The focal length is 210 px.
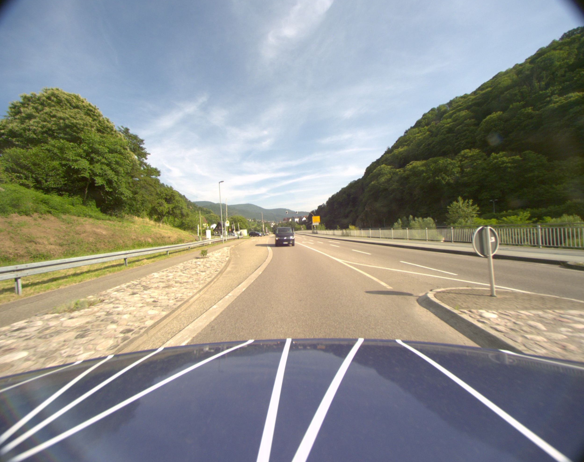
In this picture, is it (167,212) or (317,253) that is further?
(167,212)

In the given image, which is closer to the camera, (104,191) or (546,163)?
(104,191)

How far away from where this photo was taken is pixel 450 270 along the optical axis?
8.09m

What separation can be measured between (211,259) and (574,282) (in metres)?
13.9

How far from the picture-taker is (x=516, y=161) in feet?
246

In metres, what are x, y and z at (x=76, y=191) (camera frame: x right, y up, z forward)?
(-29.71, 5.35, 29.06)

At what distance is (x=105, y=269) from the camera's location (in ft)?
30.8

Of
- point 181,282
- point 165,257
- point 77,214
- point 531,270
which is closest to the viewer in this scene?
point 181,282

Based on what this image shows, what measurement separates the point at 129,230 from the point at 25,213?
367 inches

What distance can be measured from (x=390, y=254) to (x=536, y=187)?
9455 cm

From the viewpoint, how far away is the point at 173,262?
11.8m

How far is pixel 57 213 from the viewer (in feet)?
64.2

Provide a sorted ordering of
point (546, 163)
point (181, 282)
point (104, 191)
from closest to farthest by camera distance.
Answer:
point (181, 282), point (104, 191), point (546, 163)

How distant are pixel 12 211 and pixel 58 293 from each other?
62.0 feet

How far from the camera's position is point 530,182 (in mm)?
74683

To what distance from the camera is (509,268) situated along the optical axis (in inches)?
322

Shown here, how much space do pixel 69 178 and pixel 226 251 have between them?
24223 millimetres

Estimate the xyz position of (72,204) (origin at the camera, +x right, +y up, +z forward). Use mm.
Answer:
(-24195, 2881, 23171)

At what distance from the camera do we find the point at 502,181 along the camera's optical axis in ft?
261

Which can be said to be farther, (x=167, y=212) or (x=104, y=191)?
(x=167, y=212)

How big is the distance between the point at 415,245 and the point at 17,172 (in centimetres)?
3754

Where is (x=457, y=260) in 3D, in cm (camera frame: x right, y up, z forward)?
(786, -141, 1024)

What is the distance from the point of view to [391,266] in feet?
30.1
